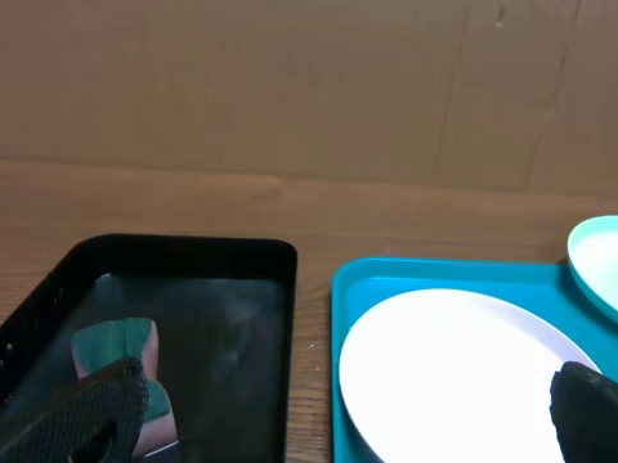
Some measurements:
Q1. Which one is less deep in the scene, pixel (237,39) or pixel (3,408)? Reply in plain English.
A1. Pixel (3,408) is closer.

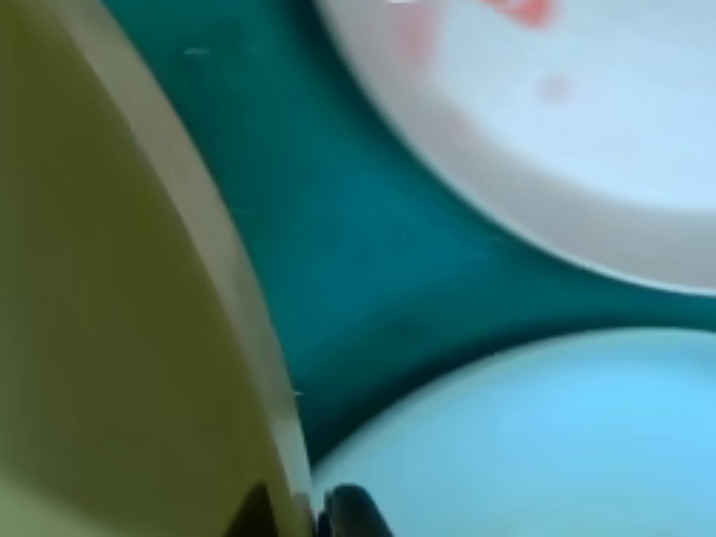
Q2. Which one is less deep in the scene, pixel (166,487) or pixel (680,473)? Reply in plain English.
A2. Pixel (166,487) is closer.

